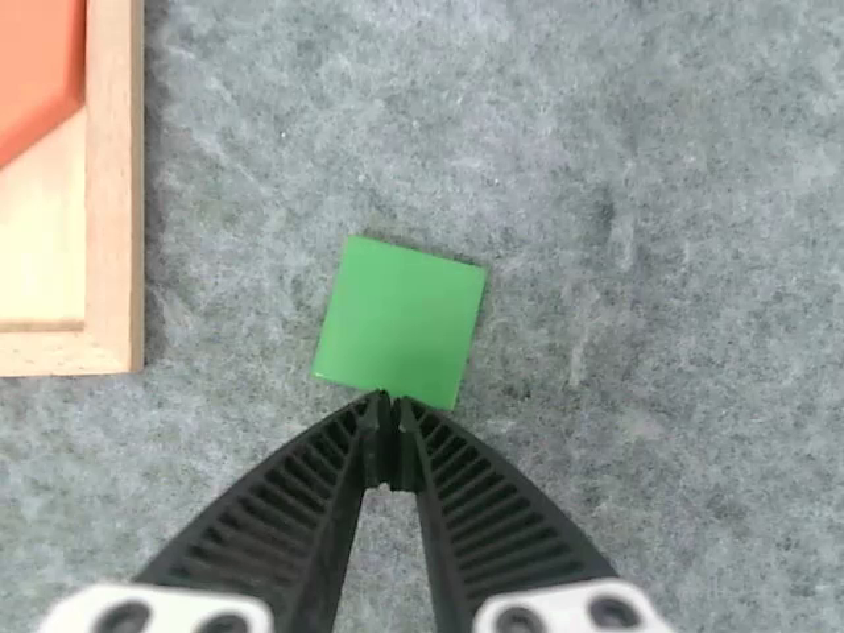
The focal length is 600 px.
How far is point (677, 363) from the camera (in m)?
0.160
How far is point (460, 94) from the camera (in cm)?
15.5
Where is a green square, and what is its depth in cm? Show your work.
Pixel: (402, 321)
Edge pixels: (327, 304), (471, 341)
Apparent span = √((471 − 327)² + (341 − 304)²) = 149 px
True span ≈ 3.6 cm
Depth = focal length × true span ÷ apparent span = 600 × 3.6 ÷ 149 = 14.5 cm
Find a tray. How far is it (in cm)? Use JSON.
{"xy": [114, 198], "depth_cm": 13.2}
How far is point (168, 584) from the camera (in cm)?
7.7
